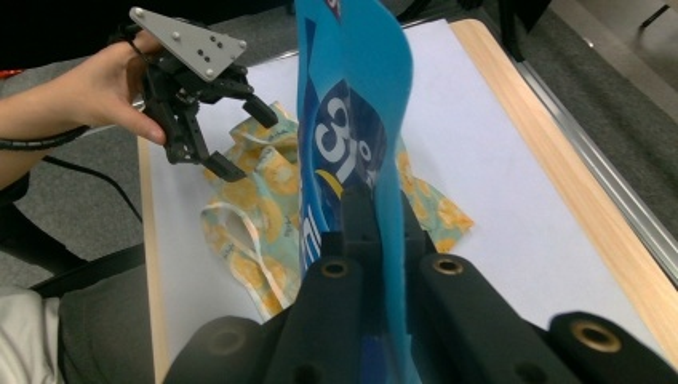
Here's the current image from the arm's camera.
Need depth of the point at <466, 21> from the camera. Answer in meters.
0.597 m

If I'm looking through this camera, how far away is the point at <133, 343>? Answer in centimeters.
49.1 cm

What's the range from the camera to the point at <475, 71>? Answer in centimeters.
52.7 cm

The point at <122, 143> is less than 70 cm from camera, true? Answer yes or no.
No

